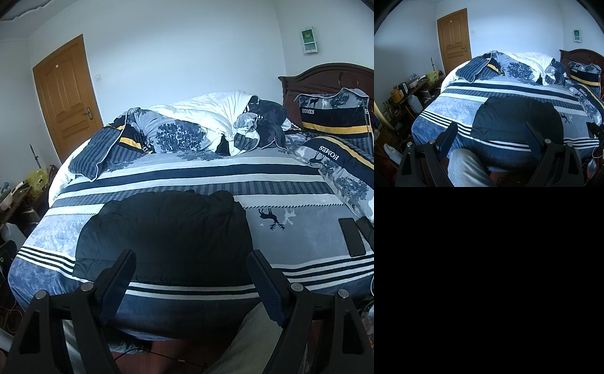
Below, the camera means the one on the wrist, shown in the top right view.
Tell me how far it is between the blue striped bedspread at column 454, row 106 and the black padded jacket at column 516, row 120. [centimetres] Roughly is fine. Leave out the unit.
51
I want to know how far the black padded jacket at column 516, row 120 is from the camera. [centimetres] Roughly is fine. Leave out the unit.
41
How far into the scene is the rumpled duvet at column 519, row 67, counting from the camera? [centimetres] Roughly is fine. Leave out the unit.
103
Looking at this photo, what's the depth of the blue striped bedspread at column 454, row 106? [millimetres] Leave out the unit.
693
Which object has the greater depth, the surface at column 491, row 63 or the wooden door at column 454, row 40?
wooden door at column 454, row 40
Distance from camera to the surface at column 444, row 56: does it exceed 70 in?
yes
